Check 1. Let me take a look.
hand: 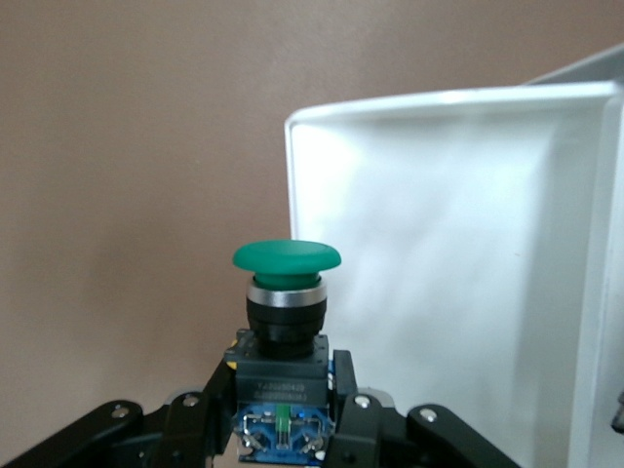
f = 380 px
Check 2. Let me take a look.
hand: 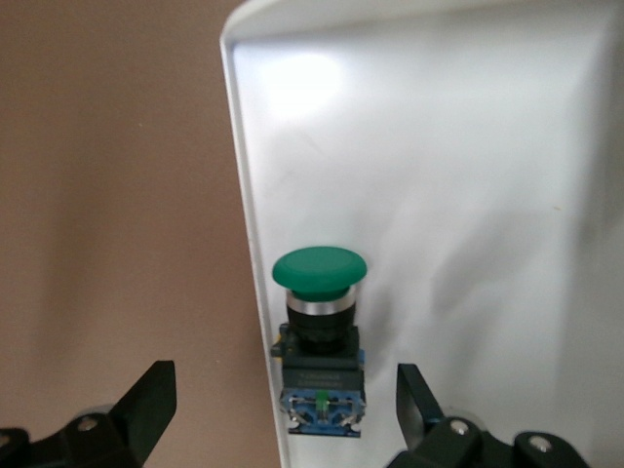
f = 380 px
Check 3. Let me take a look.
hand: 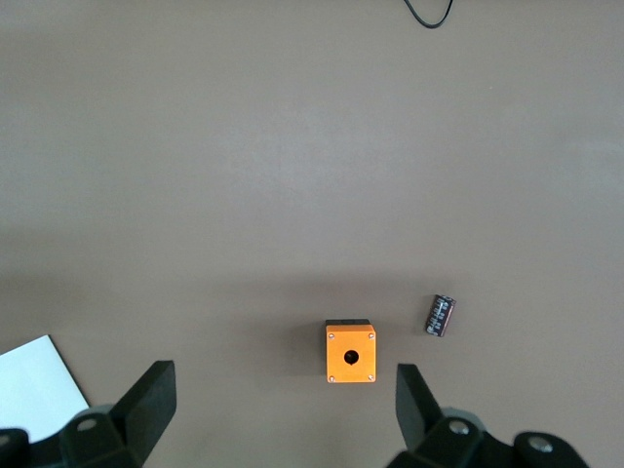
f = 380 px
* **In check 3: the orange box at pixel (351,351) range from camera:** 56.6 cm
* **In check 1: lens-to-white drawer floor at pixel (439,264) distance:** 22.7 cm
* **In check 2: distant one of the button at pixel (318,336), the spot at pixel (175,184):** the spot at pixel (175,184)
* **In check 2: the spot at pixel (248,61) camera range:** 15.6 cm
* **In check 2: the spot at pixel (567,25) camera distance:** 14.2 cm
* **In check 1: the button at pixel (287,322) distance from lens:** 13.3 cm
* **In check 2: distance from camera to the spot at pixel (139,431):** 11.9 cm
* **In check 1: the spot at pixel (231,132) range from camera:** 29.9 cm
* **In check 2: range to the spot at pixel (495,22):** 14.4 cm
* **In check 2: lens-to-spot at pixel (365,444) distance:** 20.0 cm
